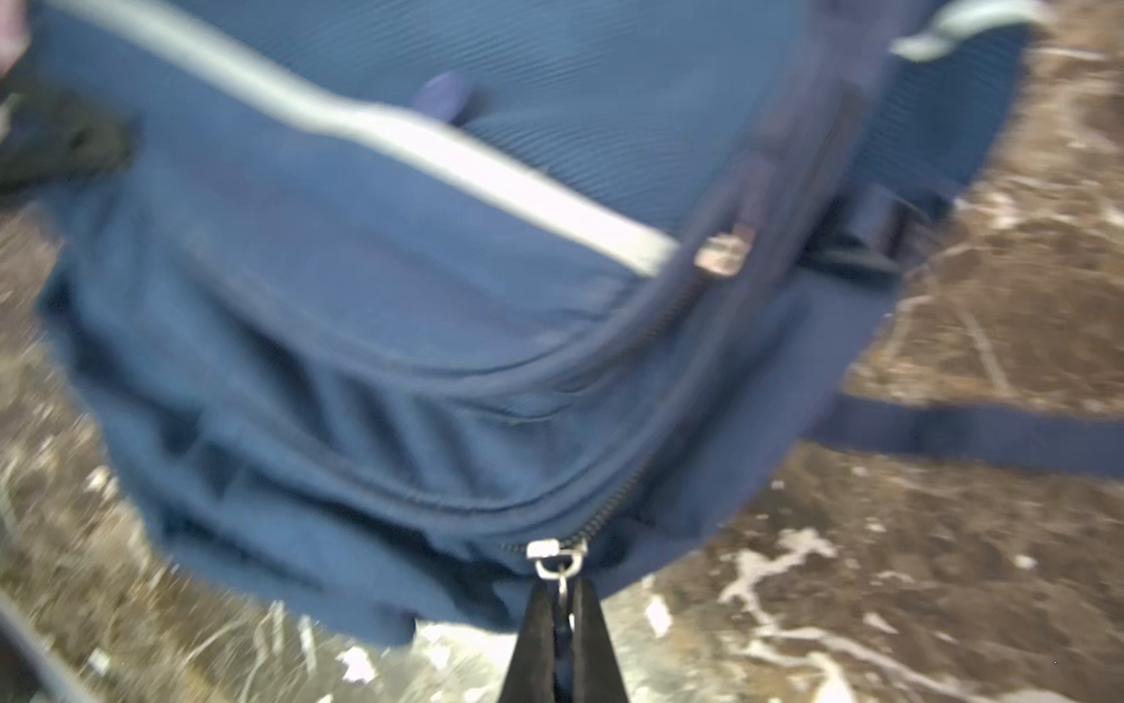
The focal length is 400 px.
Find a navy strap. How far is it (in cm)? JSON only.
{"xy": [1001, 435], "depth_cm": 16.7}
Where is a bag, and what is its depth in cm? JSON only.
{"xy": [474, 286], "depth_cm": 8.7}
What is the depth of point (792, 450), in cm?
18.3
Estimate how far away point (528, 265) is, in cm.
8.4
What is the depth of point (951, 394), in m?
0.18
